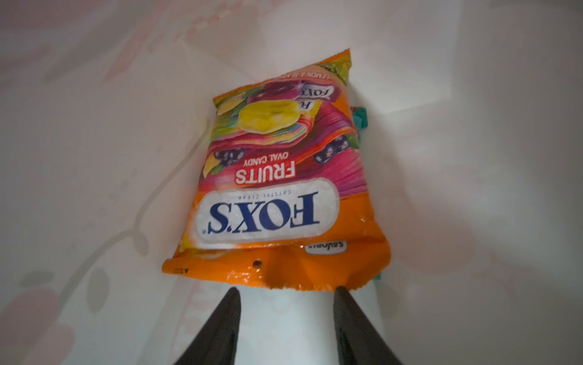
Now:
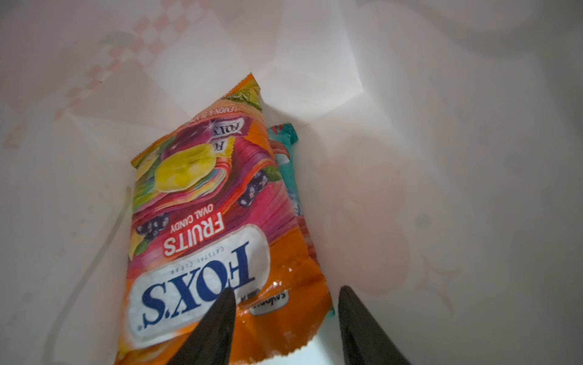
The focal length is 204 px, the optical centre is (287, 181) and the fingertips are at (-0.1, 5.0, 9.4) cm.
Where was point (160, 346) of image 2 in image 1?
[218, 252]
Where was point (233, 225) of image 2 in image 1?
[304, 176]
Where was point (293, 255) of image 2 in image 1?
[360, 214]
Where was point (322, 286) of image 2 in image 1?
[384, 246]
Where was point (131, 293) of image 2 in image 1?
[201, 203]
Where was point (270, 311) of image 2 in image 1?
[325, 253]
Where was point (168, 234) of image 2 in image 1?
[241, 166]
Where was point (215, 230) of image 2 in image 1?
[285, 175]
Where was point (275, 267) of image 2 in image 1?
[341, 218]
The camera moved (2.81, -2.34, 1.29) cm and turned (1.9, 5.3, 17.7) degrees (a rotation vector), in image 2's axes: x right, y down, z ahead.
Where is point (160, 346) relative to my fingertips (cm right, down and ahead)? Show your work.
In image 1: (218, 252)
Lens distortion: small
Without the rotation = (218, 252) rotated by (-1.9, -5.3, -17.7) degrees = (223, 283)
Parallax in x = 223 - 160 = 63 px
Pixels from centre = 223 - 287 = -64 px
Depth = (focal length * move right - pixels from centre * move ahead) / parallax = (204 * 2.81 - (-64) * 1.29) / 63 = (573.24 - (-82.56)) / 63 = 655.8 / 63 = 10.4 cm
Right of the camera: about -6.5 cm
Down from the camera: about 7.9 cm
Offset = (right, down, depth) - fingertips = (-6.5, 7.9, 10.4) - (-0.1, 5.0, 9.4) = (-6.4, 2.9, 1.0) cm
Between the fingers? no
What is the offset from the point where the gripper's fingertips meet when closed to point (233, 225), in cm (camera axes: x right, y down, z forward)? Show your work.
In image 1: (304, 176)
Lens distortion: small
Without the rotation = (304, 176) rotated by (-1.9, -5.3, -17.7) degrees = (284, 181)
Parallax in x = 284 - 233 = 51 px
Pixels from centre = 284 - 287 = -3 px
Depth = (focal length * move right - pixels from centre * move ahead) / parallax = (204 * 2.81 - (-3) * 1.29) / 51 = (573.24 - (-3.87)) / 51 = 577.11 / 51 = 11.3 cm
Right of the camera = (x - centre x) * depth / focal length = (233 - 287) * 11.3 / 204 = -3.0 cm
Down from the camera = (y - centre y) * depth / focal length = (225 - 181) * 11.3 / 204 = 2.4 cm
Offset = (right, down, depth) - fingertips = (-3.0, 2.4, 11.3) - (-0.1, 5.0, 9.4) = (-2.9, -2.6, 1.9) cm
Between the fingers? no
